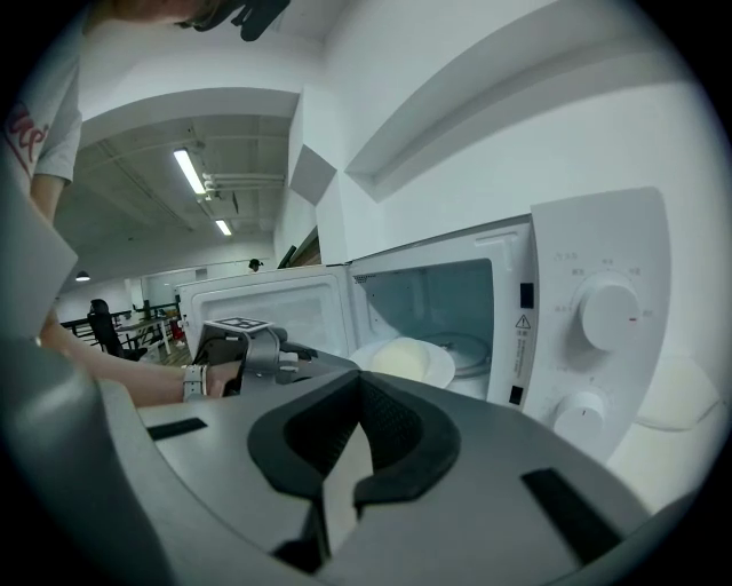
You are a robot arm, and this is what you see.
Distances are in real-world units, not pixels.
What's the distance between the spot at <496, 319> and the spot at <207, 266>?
The vector from the spot at <496, 319> to the spot at <207, 266> has a length of 217.2in.

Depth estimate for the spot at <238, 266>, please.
The distance from the camera to the spot at <238, 266> is 157.6in.

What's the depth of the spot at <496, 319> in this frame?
The spot at <496, 319> has a depth from the camera of 5.6in.

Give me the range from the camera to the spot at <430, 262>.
The spot at <430, 262> appears at a camera distance of 8.0in.

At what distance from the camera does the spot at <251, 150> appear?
The spot at <251, 150> has a depth from the camera of 79.4in.

